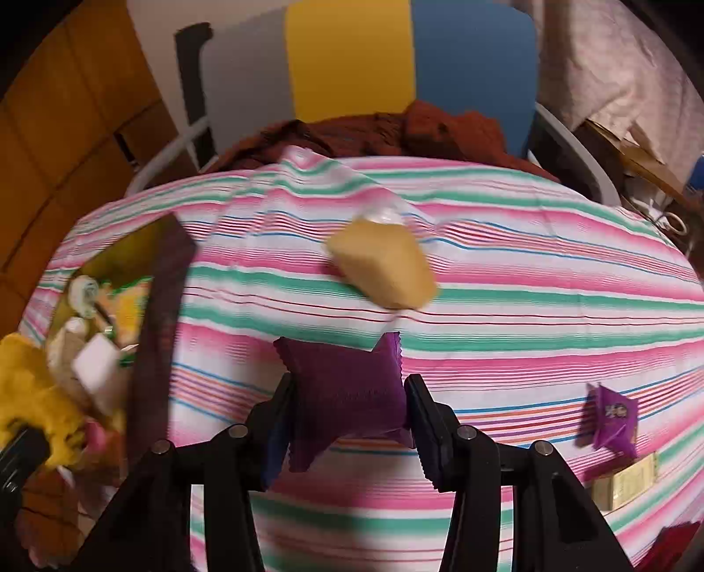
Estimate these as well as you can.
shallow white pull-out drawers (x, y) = No shallow white pull-out drawers in this image
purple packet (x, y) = (348, 387)
